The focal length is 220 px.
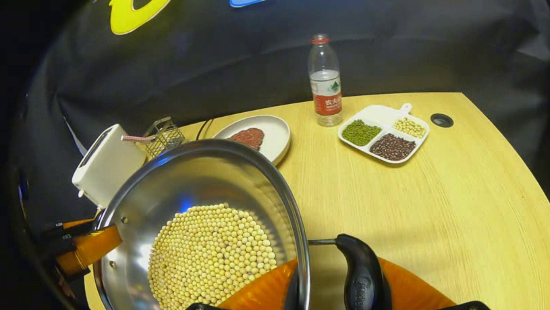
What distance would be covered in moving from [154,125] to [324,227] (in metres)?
0.55

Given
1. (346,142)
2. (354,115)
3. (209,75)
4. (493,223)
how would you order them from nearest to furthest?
(493,223), (346,142), (354,115), (209,75)

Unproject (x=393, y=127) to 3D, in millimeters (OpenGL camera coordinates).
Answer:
(236, 69, -389)

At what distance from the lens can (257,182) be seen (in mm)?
200

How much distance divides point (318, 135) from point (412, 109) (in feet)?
0.82

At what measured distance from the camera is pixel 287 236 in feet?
0.55

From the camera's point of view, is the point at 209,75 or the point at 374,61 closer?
the point at 374,61

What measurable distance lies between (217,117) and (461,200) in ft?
2.26

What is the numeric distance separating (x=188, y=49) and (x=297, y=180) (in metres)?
0.51

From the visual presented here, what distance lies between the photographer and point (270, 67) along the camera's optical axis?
1.799 feet

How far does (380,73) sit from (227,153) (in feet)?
1.60

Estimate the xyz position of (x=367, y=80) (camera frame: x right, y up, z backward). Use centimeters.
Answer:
(23.4, 23.5, -51.4)

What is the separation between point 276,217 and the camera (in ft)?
0.61

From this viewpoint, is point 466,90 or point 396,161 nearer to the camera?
point 396,161

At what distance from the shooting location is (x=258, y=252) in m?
0.19

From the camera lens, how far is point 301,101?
0.61 metres

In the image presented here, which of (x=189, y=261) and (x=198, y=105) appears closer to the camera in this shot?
(x=189, y=261)

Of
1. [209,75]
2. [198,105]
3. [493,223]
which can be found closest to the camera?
[493,223]

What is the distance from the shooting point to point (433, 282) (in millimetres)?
166

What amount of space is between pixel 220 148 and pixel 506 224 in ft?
1.35

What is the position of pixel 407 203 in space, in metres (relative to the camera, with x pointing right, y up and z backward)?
(0.195, -0.082, -0.272)

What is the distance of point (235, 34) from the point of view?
0.48 m

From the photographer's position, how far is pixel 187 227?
0.24 metres
